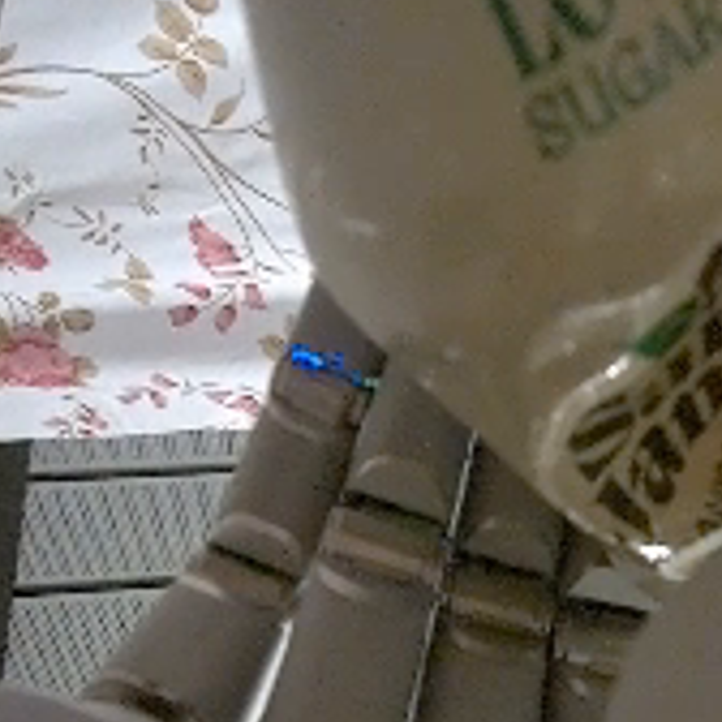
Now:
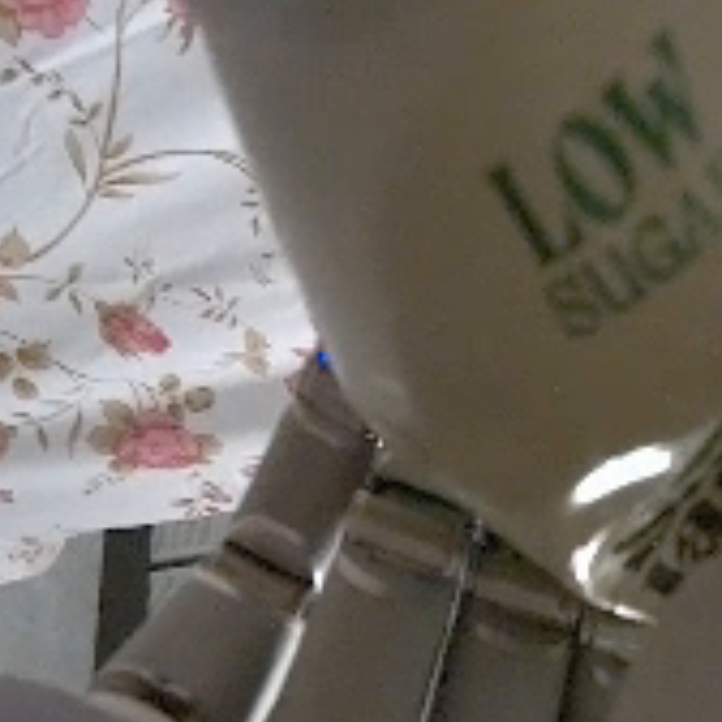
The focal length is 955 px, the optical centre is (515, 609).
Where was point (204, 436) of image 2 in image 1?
[80, 358]
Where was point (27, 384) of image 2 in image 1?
out of view
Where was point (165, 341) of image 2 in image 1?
[43, 258]
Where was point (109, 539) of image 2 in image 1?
out of view
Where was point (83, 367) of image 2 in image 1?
out of view
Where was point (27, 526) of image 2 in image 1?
out of view
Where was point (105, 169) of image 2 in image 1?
out of view
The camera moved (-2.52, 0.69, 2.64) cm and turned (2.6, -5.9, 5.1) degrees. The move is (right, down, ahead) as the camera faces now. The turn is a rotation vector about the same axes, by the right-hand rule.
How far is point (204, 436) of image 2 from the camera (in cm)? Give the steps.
In image 1: (80, 358)
Lens distortion: small, but non-square pixels can throw off triangulation
Depth ≈ 70.5 cm
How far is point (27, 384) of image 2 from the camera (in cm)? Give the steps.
In image 1: out of view, so can't triangulate
Depth ≈ 65.3 cm
